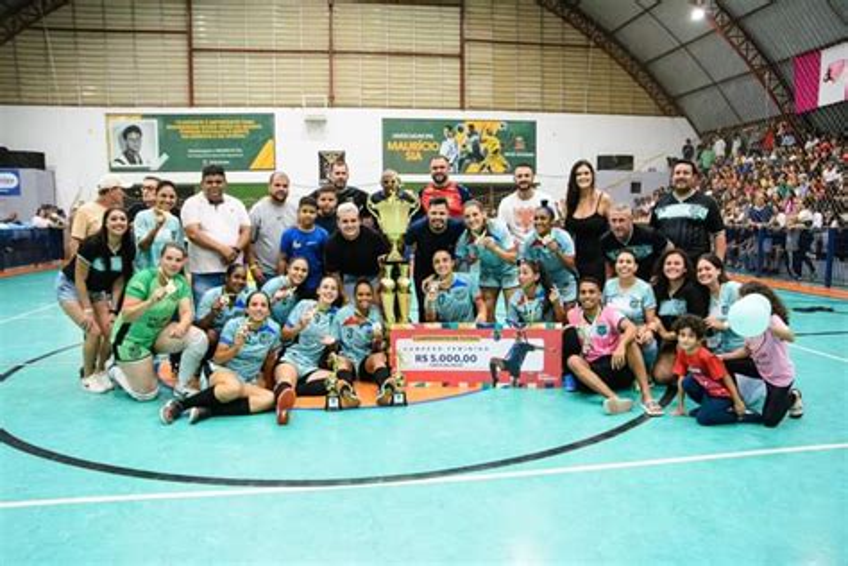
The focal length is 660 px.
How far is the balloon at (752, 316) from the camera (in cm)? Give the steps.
Edges: (749, 294), (749, 339)
Actual span ≈ 25.9 cm
Apparent span = 339 − 294 = 45 px
Distance from the camera = focal length × actual span / apparent span = 660 × 25.9 / 45 = 379.9 cm
